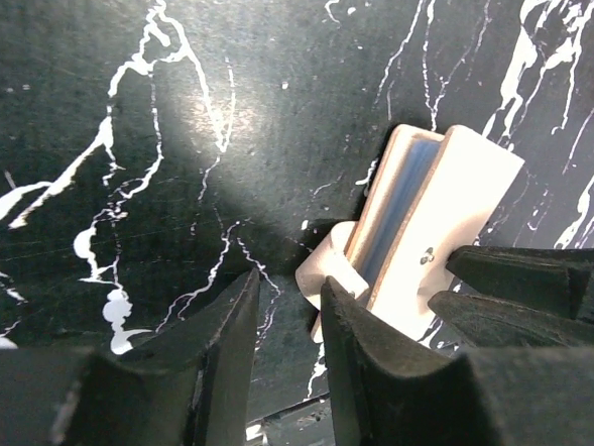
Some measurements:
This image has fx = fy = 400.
Q: Need to know the nearer one: the spot at pixel (247, 84) or the spot at pixel (462, 18).
A: the spot at pixel (247, 84)
Q: Not the pixel distance, the real one: how far is the spot at pixel (470, 138) from the spot at pixel (449, 218) (centimeters)?
A: 3.6 centimetres
Q: Please tell me the depth of the spot at pixel (559, 78) as seen from the camera. (in centimeters)
A: 19.0 centimetres
Q: From the camera, how far is the spot at pixel (46, 54) (centimeters)?
A: 8.5 centimetres
Q: Distance of the spot at pixel (470, 138) from the lens (centimeters)?
A: 14.4 centimetres
Q: Let me know whether the spot at pixel (449, 218) is farther from the camera than 37 centimetres. (yes/no)
A: no
